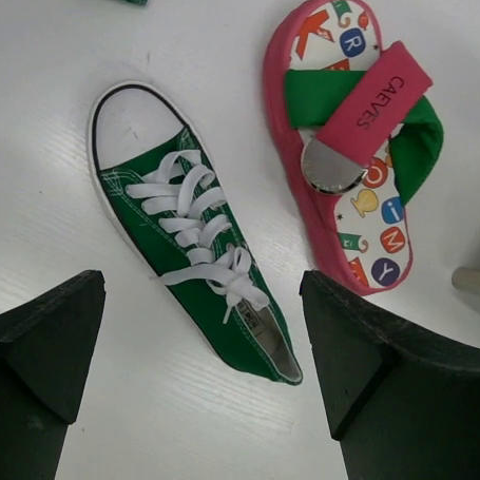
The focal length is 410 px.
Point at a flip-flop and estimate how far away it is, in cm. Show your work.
Pixel: (333, 111)
Opposite edges: (285, 166), (434, 114)
Size in pixels = sqrt((434 - 285)^2 + (166 - 114)^2) = 158 px
Real size ≈ 11.8 cm
Distance = focal length * real size / size in pixels = 410 * 11.8 / 158 = 30.6 cm
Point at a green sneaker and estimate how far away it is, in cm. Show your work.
Pixel: (157, 187)
Opposite edges: (110, 90), (252, 374)
Size in pixels = sqrt((252 - 110)^2 + (374 - 90)^2) = 318 px
Real size ≈ 24.1 cm
Distance = focal length * real size / size in pixels = 410 * 24.1 / 318 = 31.1 cm
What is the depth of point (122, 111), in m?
0.298
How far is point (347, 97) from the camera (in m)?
0.299
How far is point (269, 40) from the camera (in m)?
0.354
